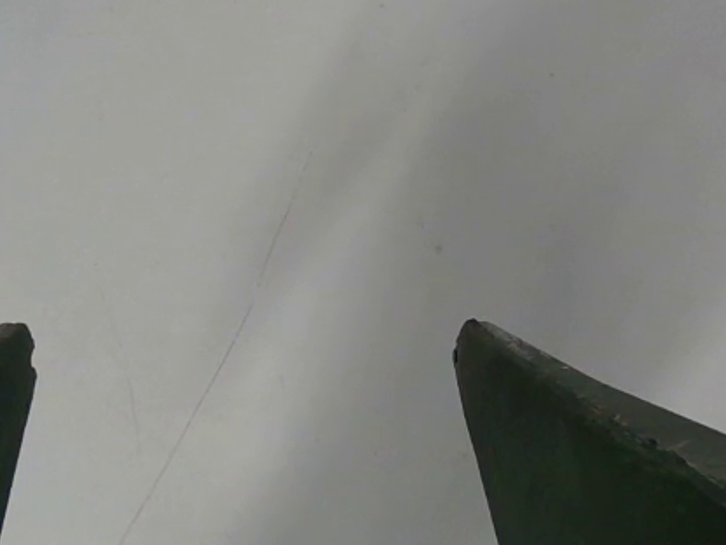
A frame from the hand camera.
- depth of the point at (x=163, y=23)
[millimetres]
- ~353 millimetres
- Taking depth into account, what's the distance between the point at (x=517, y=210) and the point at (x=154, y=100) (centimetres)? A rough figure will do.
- ~17 centimetres
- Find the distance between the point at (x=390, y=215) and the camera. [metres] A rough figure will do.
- ~0.32 metres
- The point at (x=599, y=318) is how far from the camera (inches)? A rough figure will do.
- ~12 inches
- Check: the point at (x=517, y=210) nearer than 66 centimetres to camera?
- Yes
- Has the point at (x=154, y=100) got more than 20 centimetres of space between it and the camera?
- Yes
